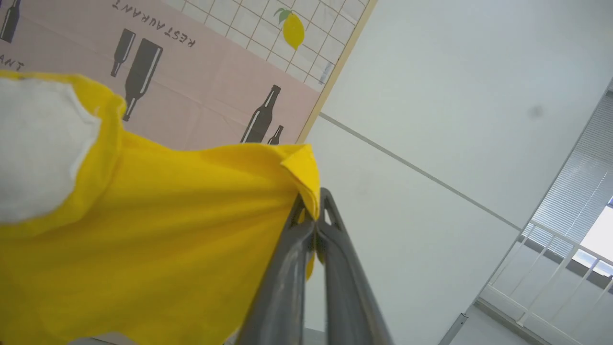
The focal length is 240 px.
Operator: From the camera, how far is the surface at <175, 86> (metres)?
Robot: 0.547 metres.
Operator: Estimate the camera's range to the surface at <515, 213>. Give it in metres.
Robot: 1.035 metres.
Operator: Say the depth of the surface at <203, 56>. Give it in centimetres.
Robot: 55.9 centimetres.
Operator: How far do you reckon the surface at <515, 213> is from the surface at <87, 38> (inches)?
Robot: 62.7 inches.
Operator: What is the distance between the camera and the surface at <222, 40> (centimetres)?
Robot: 56.3 centimetres.
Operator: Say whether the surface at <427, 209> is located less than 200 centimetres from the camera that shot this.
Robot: Yes.
